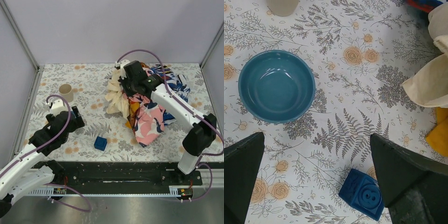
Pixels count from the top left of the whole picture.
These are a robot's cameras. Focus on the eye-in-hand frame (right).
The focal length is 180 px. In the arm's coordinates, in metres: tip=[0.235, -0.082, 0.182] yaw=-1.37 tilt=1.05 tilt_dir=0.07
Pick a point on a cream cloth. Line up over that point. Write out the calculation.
Cream cloth: pixel (444, 70)
Where the gripper would land: (295, 141)
Offset right in the image ≈ 0.229 m
Offset up in the image ≈ 0.115 m
Image right, in the arm's axes = (cos(yaw), sin(yaw)) = (cos(-1.37), sin(-1.37)) = (0.199, -0.980)
Image up, in the arm's axes = (-sin(yaw), cos(yaw)) = (0.980, 0.199)
Move = offset right · image right + offset up · image up = 0.229 · (0.199, -0.980) + 0.115 · (0.980, 0.199) = (0.158, -0.202) m
Target = tip + move = (0.235, -0.082) + (0.158, -0.202) = (0.393, -0.284) m
Distance to move = √(0.158² + (-0.202)²) = 0.256 m
Already lined up (within 0.02 m)? 0.256 ≥ 0.02, so no
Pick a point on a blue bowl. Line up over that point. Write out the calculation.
Blue bowl: pixel (277, 86)
Where the gripper would land: (295, 141)
Offset right in the image ≈ -0.034 m
Offset up in the image ≈ 0.092 m
Image right, in the arm's axes = (cos(yaw), sin(yaw)) = (cos(-1.37), sin(-1.37)) = (0.199, -0.980)
Image up, in the arm's axes = (-sin(yaw), cos(yaw)) = (0.980, 0.199)
Move = offset right · image right + offset up · image up = -0.034 · (0.199, -0.980) + 0.092 · (0.980, 0.199) = (0.083, 0.052) m
Target = tip + move = (0.235, -0.082) + (0.083, 0.052) = (0.318, -0.030) m
Distance to move = √(0.083² + 0.052²) = 0.098 m
Already lined up (within 0.02 m)? 0.098 ≥ 0.02, so no
